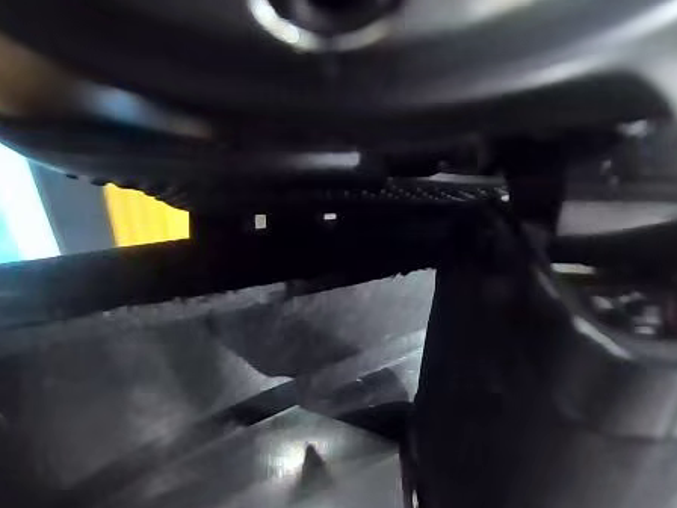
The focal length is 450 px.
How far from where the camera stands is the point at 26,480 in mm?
67

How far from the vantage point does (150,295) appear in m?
0.066

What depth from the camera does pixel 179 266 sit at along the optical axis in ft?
0.236

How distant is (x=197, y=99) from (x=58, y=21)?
0.014 meters

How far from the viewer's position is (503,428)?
0.061 metres

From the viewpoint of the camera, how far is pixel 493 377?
6.2 cm

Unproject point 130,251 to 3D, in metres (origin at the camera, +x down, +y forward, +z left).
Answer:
(0.000, 0.074, 0.034)

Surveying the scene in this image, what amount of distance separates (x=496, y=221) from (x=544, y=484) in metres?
0.035

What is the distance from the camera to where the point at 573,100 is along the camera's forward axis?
0.048 m

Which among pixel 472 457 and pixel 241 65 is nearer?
pixel 241 65

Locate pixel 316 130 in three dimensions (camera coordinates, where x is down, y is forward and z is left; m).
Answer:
(-0.013, 0.051, 0.003)

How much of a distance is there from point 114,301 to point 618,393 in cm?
6.4

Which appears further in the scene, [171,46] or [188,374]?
[188,374]

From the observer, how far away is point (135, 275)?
0.069 metres

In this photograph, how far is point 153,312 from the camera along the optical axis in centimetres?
6.6

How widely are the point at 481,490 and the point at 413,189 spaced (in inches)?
1.85

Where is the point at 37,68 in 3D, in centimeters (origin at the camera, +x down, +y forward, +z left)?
(-1.9, 4.8, 3.1)

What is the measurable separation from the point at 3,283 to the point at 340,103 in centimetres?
5.2

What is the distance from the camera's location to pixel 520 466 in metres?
0.060

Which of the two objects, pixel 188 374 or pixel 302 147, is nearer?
pixel 302 147

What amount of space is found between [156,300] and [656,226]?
6.4 centimetres
